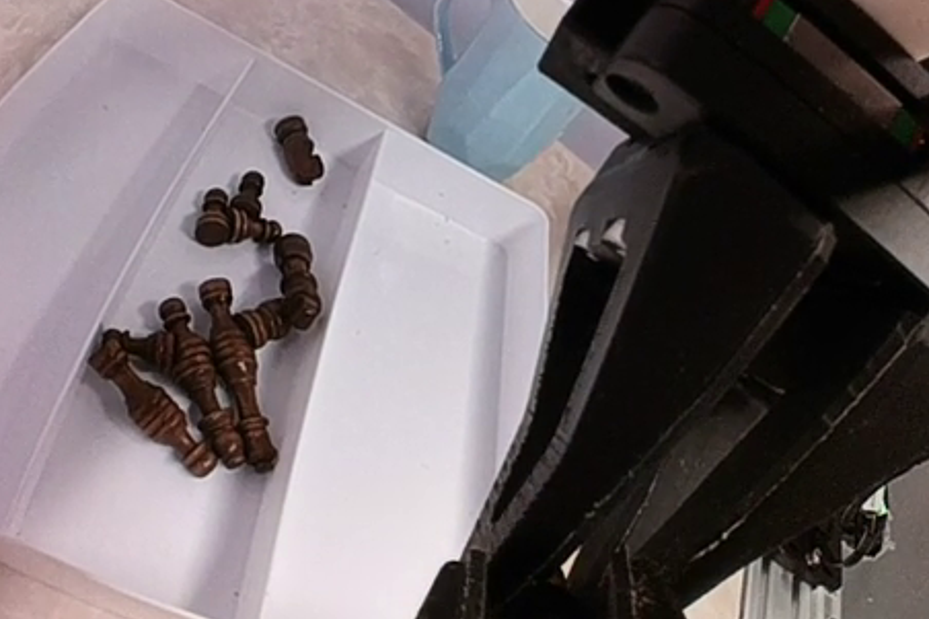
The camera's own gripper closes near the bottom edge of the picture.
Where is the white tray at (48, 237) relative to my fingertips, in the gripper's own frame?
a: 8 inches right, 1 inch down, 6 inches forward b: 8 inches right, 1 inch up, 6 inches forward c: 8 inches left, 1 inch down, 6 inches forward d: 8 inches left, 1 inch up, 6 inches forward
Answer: c
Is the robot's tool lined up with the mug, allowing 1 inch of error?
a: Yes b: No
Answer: b
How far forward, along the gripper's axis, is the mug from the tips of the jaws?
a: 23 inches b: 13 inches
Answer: b
